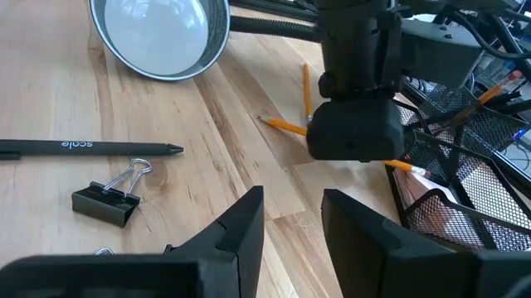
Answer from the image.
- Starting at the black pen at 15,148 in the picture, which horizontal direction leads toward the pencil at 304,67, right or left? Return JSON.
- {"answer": "right"}
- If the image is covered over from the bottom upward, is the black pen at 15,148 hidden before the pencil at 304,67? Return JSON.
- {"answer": "yes"}
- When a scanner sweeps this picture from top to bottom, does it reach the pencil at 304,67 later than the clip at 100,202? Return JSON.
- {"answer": "no"}
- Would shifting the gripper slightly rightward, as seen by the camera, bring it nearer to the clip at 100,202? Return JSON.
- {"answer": "no"}
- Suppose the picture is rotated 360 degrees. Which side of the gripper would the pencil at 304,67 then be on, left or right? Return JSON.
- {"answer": "right"}
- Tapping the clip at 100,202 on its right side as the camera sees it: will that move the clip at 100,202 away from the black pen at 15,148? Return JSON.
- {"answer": "no"}
